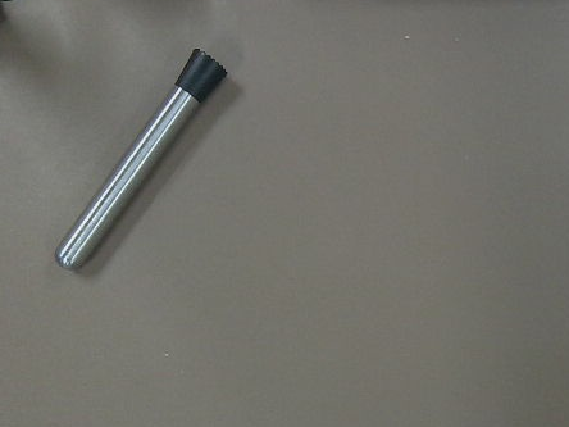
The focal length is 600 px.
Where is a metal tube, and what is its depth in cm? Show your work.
Pixel: (135, 176)
Edges: (67, 269), (213, 58)
Size in the image = sqrt((213 - 67)^2 + (269 - 58)^2) = 257 px
Real size: about 20.8 cm
Distance from the camera = focal length * real size / size in the image = 600 * 20.8 / 257 = 48.6 cm
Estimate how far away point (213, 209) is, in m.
0.499
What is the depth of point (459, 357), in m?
0.478
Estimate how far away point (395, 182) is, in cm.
49.8
